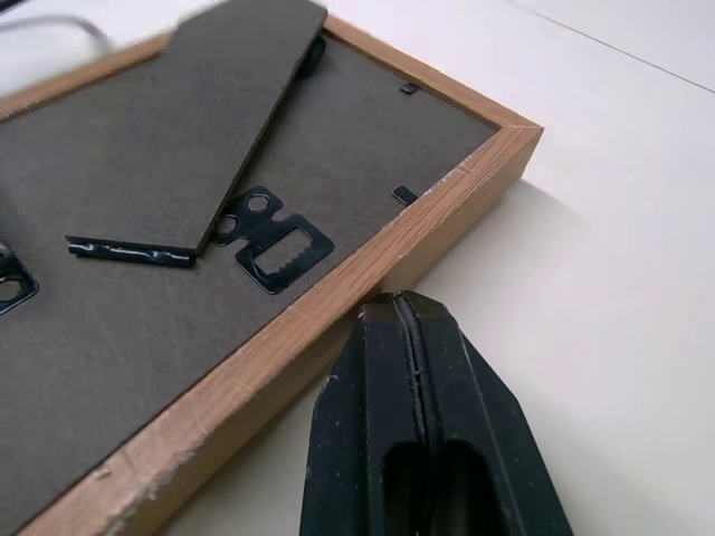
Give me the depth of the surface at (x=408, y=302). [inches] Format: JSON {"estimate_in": 3.2}
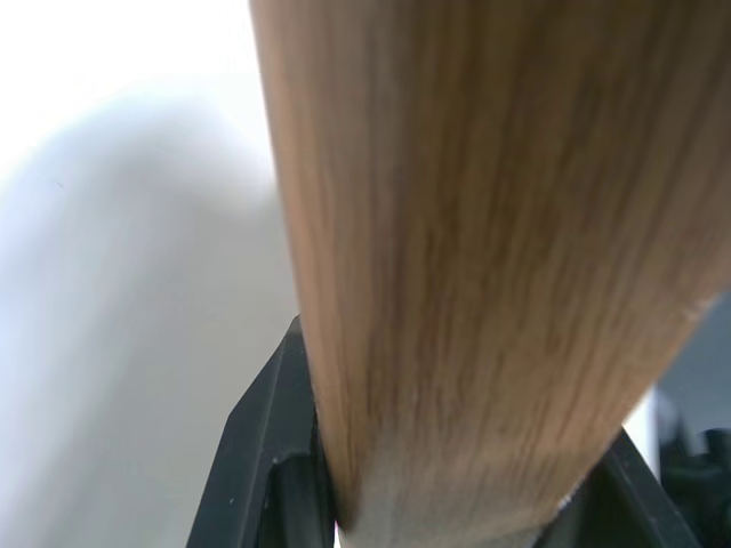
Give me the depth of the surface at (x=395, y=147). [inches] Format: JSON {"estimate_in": 1.7}
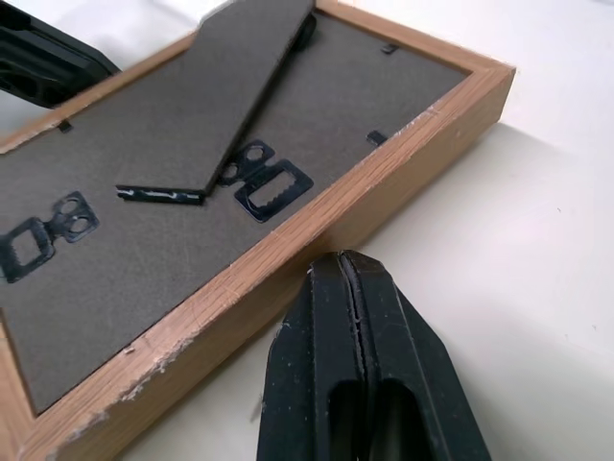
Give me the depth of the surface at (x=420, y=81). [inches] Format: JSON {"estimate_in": 4.9}
